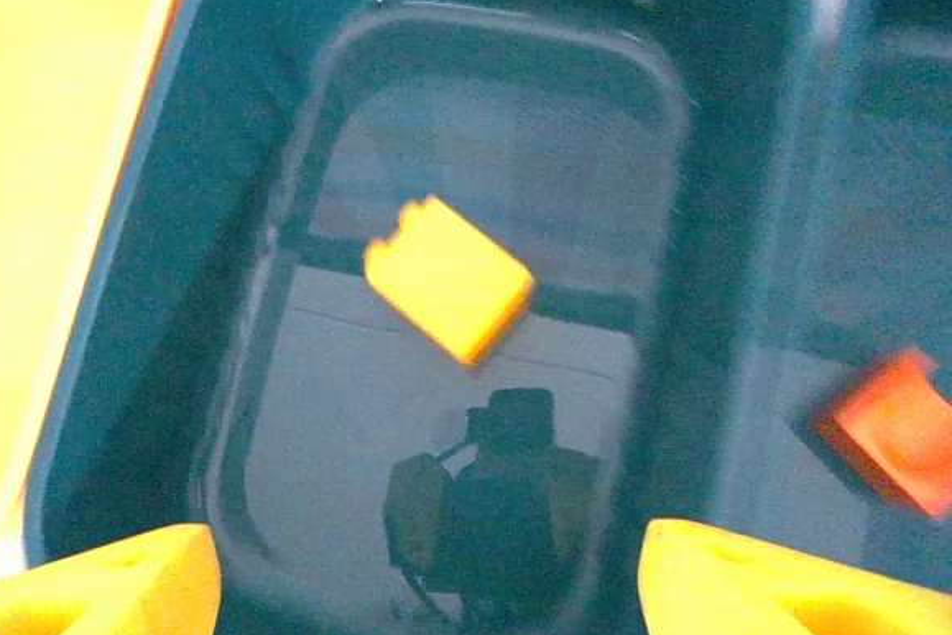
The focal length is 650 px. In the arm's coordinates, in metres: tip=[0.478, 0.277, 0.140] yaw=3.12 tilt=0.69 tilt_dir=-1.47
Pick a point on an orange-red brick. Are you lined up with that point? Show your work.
Orange-red brick: pixel (887, 426)
Spot straight below the gripper: (465, 502)
Gap right in the picture ≈ 0.119 m
Gap up in the picture ≈ 0.021 m
Picture right, in the arm's axes = (cos(yaw), sin(yaw)) = (cos(3.12), sin(3.12)) = (-1.000, 0.022)
Picture up, in the arm's axes = (-sin(yaw), cos(yaw)) = (-0.022, -1.000)
Move = gap right · picture right + gap up · picture up = 0.119 · (-1.000, 0.022) + 0.021 · (-0.022, -1.000) = (-0.119, -0.018) m
Goal = tip + move = (0.478, 0.277) + (-0.119, -0.018) = (0.359, 0.259) m
Distance to move = √((-0.119)² + (-0.018)²) = 0.120 m
Lined up (within 0.02 m)? 0.120 ≥ 0.02, so no
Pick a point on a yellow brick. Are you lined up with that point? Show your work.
Yellow brick: pixel (448, 278)
Spot straight below the gripper: (465, 502)
Gap right in the picture ≈ -0.001 m
Gap up in the picture ≈ 0.065 m
Picture right, in the arm's axes = (cos(yaw), sin(yaw)) = (cos(3.12), sin(3.12)) = (-1.000, 0.022)
Picture up, in the arm's axes = (-sin(yaw), cos(yaw)) = (-0.022, -1.000)
Move = gap right · picture right + gap up · picture up = -0.001 · (-1.000, 0.022) + 0.065 · (-0.022, -1.000) = (0.000, -0.065) m
Goal = tip + move = (0.478, 0.277) + (0.000, -0.065) = (0.478, 0.212) m
Distance to move = √(0.000² + (-0.065)²) = 0.065 m
Lined up (within 0.02 m)? 0.065 ≥ 0.02, so no
